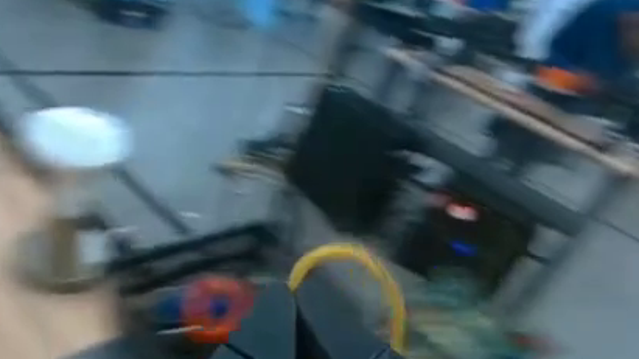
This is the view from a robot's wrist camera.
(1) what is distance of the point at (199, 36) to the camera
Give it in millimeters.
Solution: Approx. 4604 millimeters.
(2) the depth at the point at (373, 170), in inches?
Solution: Approx. 100.2 inches.
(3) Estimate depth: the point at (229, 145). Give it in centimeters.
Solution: Approx. 309.1 centimeters.
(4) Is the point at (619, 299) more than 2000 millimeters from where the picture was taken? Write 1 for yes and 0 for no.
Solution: 1
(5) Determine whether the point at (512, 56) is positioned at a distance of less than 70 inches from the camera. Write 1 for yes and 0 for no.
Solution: 0
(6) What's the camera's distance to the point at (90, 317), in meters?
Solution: Approx. 0.473 meters.
